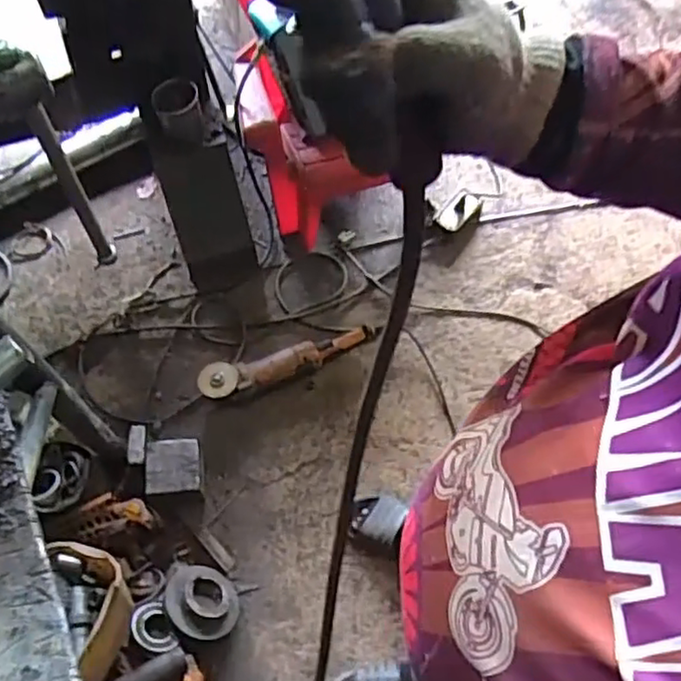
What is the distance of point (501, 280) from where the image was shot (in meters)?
1.540

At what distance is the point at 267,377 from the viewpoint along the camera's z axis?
134.6cm

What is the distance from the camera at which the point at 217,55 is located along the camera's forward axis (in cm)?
167.2

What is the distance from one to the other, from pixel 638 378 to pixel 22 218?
150.9cm

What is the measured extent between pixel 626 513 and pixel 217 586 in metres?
1.056

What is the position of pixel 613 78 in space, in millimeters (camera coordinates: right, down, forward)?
(139, -133, 358)

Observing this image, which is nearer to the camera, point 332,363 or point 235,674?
point 235,674

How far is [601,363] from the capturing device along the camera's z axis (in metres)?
0.347

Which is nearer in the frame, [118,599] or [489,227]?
[118,599]

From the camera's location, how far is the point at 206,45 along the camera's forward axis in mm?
1682

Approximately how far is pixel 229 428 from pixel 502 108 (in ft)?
3.550

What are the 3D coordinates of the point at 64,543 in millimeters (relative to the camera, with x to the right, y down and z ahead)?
(-461, 340, 1078)

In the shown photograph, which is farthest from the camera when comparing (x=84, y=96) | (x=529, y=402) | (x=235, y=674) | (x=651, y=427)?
(x=84, y=96)

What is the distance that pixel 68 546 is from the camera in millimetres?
1070

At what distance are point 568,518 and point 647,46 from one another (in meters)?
1.900

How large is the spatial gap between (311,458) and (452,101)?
108.1 cm

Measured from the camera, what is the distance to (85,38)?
121.1 cm

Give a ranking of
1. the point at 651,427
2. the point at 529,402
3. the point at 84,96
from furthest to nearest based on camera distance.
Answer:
the point at 84,96, the point at 529,402, the point at 651,427

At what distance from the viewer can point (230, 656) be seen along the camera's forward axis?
3.896 feet

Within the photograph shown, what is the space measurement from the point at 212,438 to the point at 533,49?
1.087 metres

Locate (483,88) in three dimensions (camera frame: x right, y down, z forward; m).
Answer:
(0.066, -0.118, 0.323)

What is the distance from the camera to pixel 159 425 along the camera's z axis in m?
1.325

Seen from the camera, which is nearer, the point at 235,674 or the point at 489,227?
the point at 235,674
